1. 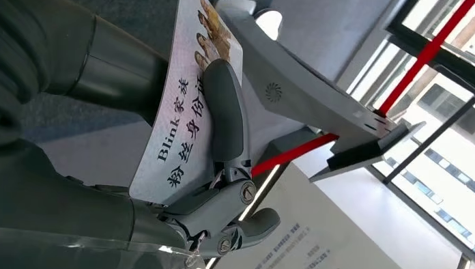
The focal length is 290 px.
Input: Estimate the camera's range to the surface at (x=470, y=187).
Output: 3.16 m
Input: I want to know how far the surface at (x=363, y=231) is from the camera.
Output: 2.78 m
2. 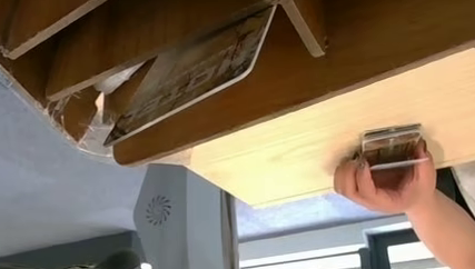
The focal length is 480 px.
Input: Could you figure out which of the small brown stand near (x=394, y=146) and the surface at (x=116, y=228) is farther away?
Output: The surface at (x=116, y=228)
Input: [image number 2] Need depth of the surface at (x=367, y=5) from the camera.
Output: 0.13 m
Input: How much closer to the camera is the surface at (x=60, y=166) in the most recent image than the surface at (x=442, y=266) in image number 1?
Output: 0.69 m
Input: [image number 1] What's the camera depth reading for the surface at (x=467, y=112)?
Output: 3.08 m
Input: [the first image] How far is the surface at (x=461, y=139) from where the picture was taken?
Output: 3.15 m
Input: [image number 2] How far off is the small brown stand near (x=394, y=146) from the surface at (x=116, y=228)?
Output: 2.98 m
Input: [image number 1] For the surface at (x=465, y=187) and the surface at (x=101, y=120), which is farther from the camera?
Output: The surface at (x=465, y=187)
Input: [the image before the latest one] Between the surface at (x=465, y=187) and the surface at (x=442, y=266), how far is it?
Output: 0.88 m
